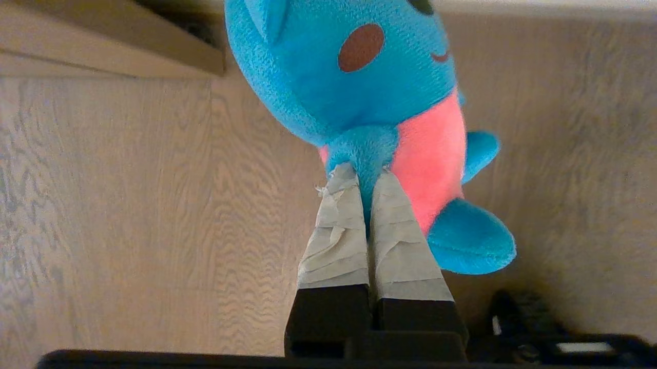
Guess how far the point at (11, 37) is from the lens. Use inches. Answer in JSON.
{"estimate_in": 11}

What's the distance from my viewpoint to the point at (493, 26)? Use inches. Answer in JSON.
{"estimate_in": 22}

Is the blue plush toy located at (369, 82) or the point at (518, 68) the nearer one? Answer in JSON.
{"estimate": "blue plush toy located at (369, 82)"}

